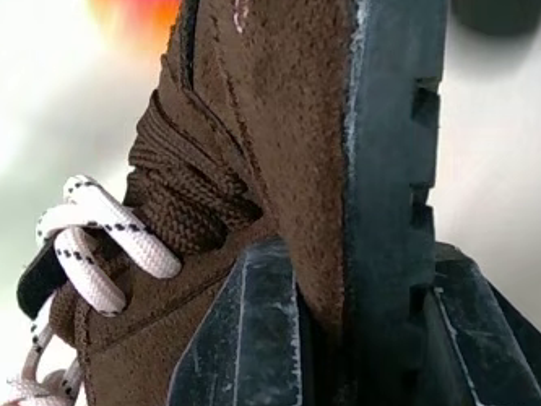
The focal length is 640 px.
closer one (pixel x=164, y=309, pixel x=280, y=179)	pixel x=280, y=179
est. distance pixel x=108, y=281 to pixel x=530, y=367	3.3 inches
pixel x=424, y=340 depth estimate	3.0 inches
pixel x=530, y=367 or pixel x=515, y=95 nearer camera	pixel x=530, y=367
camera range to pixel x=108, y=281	5.0 inches
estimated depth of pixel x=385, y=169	2.8 inches
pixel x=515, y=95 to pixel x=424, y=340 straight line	11.3 inches
